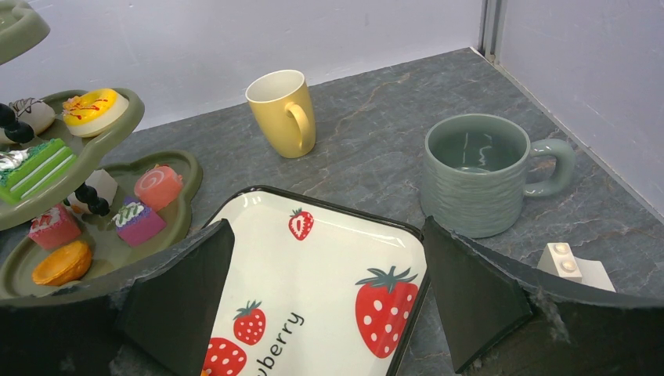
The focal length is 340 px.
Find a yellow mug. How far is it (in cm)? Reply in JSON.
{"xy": [296, 124], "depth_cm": 43.5}
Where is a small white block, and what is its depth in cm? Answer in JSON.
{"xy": [100, 180], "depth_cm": 48.9}
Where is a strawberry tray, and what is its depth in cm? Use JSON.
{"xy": [326, 286], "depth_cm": 33.1}
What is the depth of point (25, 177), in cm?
30.6
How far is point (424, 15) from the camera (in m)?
0.59
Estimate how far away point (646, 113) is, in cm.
35.6
